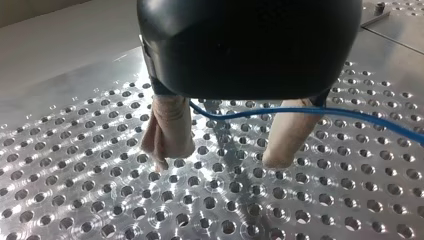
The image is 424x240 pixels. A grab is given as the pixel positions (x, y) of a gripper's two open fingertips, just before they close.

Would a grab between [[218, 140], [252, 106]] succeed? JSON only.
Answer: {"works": true}

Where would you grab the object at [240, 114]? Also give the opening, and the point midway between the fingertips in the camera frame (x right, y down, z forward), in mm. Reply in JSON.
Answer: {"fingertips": [[186, 107], [270, 140]], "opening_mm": 75, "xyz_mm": [8, -5, 229]}

